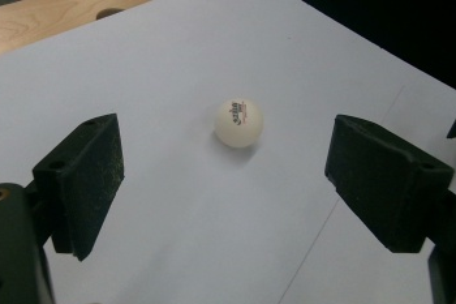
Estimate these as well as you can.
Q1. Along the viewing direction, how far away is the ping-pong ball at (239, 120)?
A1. I'd estimate 21.3 cm.

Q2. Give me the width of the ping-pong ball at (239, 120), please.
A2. Best guess: 3.7 cm.

